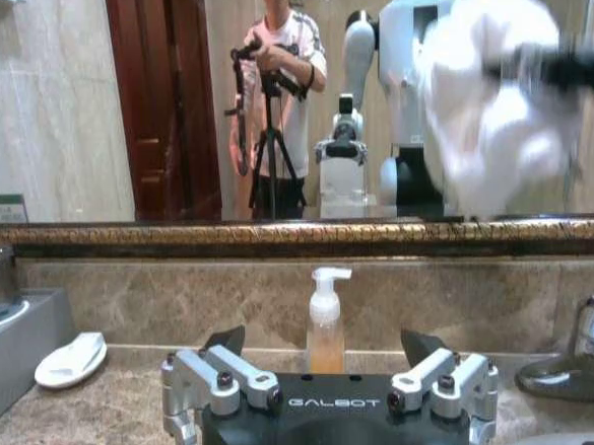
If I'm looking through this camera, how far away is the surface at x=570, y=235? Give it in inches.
18.6 in or so.
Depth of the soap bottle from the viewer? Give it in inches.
Somewhere near 17.2 in.
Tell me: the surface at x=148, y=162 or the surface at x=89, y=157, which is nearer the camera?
Pretty sure it's the surface at x=89, y=157.
